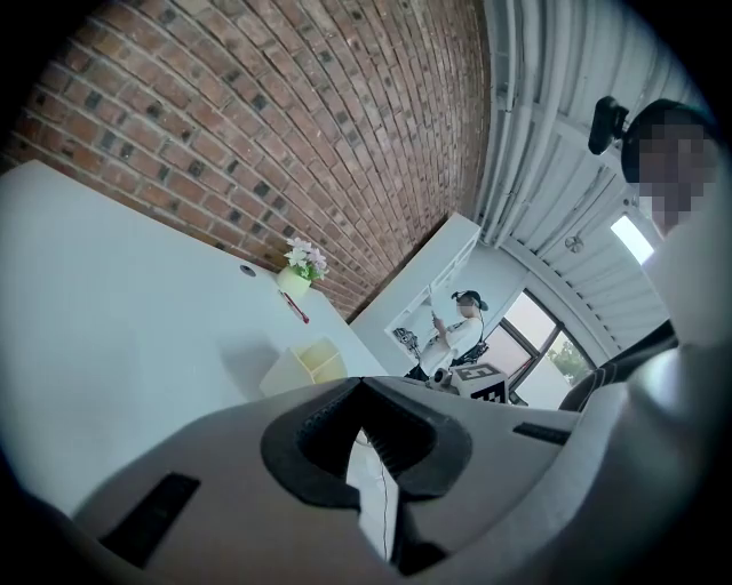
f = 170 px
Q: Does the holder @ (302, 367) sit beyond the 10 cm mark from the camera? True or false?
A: True
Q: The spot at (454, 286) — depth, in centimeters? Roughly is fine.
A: About 225 cm.
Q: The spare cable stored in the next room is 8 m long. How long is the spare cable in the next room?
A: The spare cable is 8 m long.
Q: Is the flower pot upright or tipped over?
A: The flower pot is standing upright on the table.
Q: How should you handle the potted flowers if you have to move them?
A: Grip the pot gently, avoiding the petals.
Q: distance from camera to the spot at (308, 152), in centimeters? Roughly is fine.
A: The depth is 44 cm.
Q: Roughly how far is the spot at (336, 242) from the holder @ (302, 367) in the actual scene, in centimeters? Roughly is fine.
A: Around 68 cm, point to point.
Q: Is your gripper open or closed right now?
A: My gripper looks closed, with the tips of its jaws meeting.
